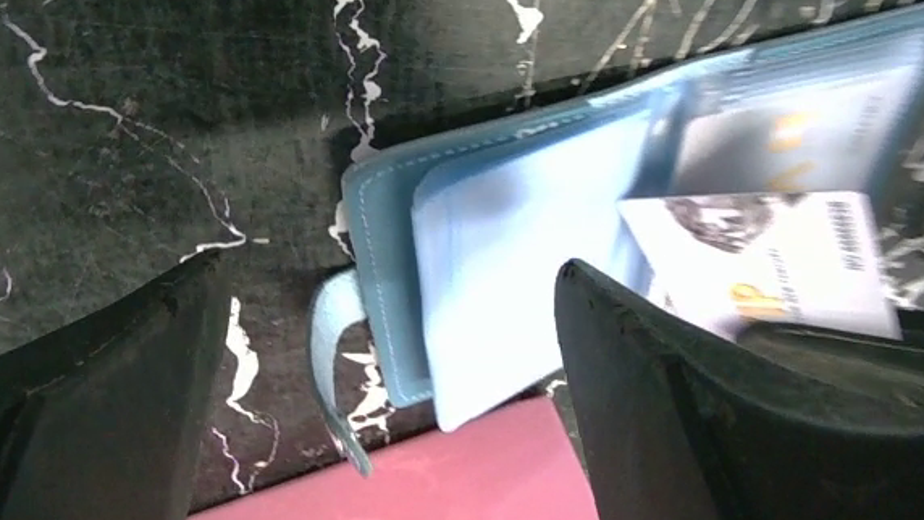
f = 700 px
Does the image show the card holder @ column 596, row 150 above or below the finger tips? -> above
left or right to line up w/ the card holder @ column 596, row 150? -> right
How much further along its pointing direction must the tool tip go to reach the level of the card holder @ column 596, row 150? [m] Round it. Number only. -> 0.03
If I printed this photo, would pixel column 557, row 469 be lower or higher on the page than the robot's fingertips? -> lower
